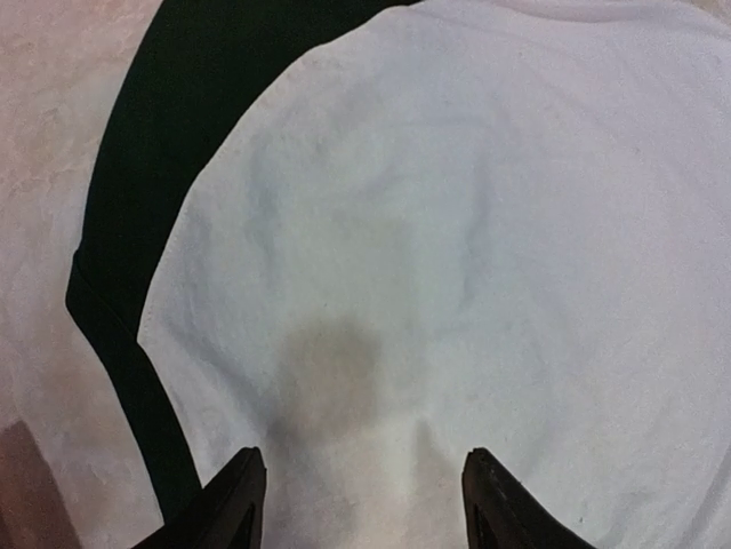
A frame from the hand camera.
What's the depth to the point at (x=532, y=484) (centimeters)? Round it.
16 centimeters
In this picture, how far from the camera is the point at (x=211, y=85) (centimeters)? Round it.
17 centimeters
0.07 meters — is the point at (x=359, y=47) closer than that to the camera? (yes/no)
no
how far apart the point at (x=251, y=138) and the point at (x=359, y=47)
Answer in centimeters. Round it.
7 centimeters
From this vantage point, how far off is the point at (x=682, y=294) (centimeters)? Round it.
18 centimeters
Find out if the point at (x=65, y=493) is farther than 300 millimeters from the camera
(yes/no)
no
